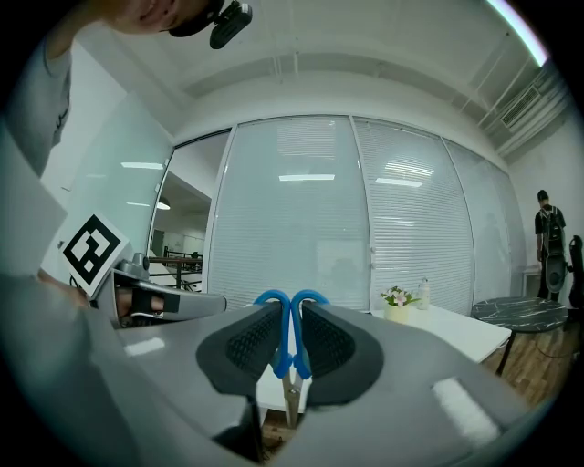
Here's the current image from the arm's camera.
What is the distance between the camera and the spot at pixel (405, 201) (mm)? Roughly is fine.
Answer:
Approximately 827 millimetres.
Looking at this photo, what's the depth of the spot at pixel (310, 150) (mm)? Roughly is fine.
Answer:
981 millimetres or so.
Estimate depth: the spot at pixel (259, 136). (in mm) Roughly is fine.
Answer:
Roughly 1068 millimetres from the viewpoint.
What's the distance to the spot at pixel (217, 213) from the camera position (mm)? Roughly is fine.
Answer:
Roughly 968 millimetres.
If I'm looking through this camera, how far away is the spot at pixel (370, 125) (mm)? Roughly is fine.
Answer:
Roughly 984 millimetres.
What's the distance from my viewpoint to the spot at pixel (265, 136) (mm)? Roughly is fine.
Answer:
Close to 1060 millimetres.
